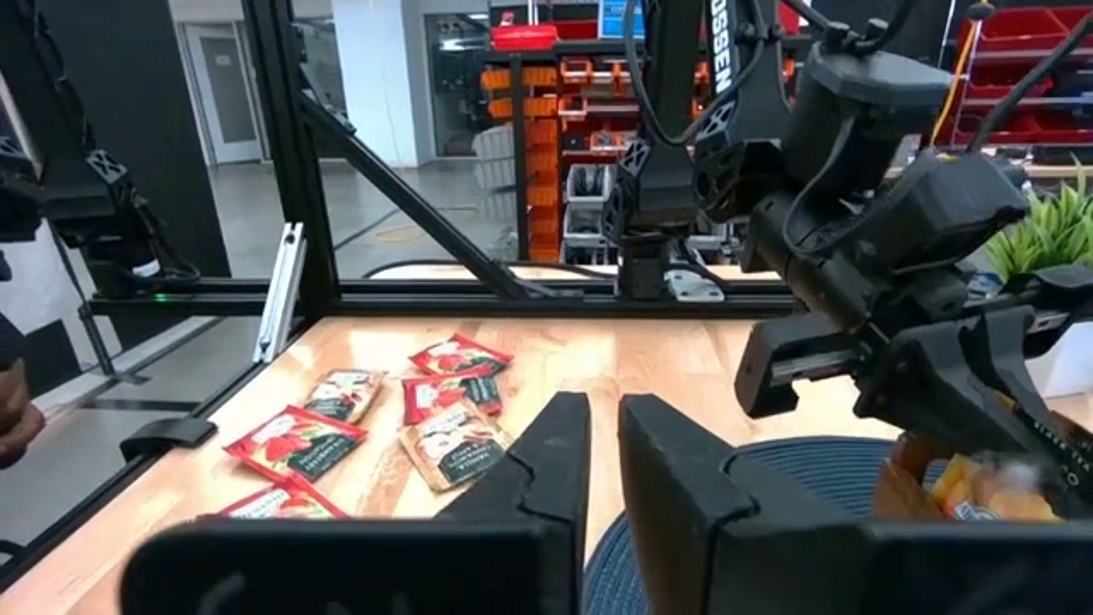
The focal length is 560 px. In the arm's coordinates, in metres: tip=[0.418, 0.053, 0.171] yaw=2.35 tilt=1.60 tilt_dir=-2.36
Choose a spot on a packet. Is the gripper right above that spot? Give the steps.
Packet: pixel (301, 441)
Where the gripper would land: below the image
Error right in the image ≈ -0.193 m
Error up in the image ≈ 0.243 m
Image right, in the arm's axes = (cos(yaw), sin(yaw)) = (cos(2.35), sin(2.35)) = (-0.703, 0.711)
Image up, in the arm's axes = (-sin(yaw), cos(yaw)) = (-0.711, -0.703)
Move = error right × image right + error up × image up = -0.193 × (-0.703, 0.711) + 0.243 × (-0.711, -0.703) = (-0.037, -0.308) m
Target = tip + move = (0.418, 0.053) + (-0.037, -0.308) = (0.381, -0.255) m
Distance to move = √((-0.037)² + (-0.308)²) = 0.310 m
Lined up (within 0.02 m)? 0.310 ≥ 0.02, so no
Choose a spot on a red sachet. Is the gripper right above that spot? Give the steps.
Red sachet: pixel (456, 356)
Where the gripper would land: below the image
Error right in the image ≈ -0.101 m
Error up in the image ≈ 0.366 m
Image right, in the arm's axes = (cos(yaw), sin(yaw)) = (cos(2.35), sin(2.35)) = (-0.703, 0.711)
Image up, in the arm's axes = (-sin(yaw), cos(yaw)) = (-0.711, -0.703)
Move = error right × image right + error up × image up = -0.101 × (-0.703, 0.711) + 0.366 × (-0.711, -0.703) = (-0.189, -0.329) m
Target = tip + move = (0.418, 0.053) + (-0.189, -0.329) = (0.229, -0.276) m
Distance to move = √((-0.189)² + (-0.329)²) = 0.379 m
Lined up (within 0.02 m)? 0.379 ≥ 0.02, so no
